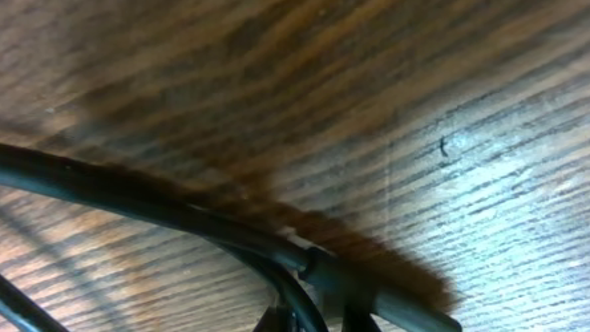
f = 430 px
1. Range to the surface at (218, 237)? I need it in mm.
81mm
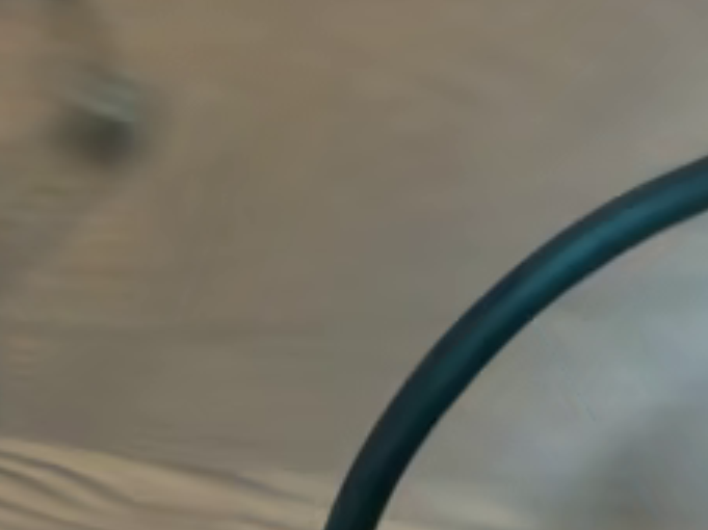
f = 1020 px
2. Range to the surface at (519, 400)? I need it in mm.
263mm
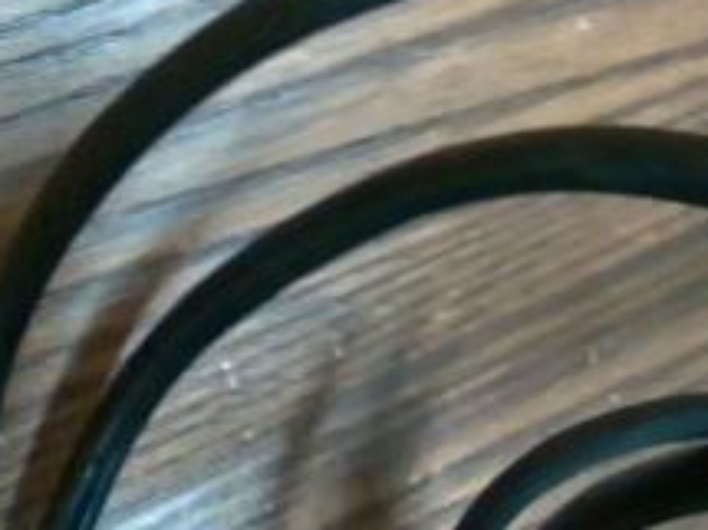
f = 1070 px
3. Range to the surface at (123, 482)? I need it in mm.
113mm
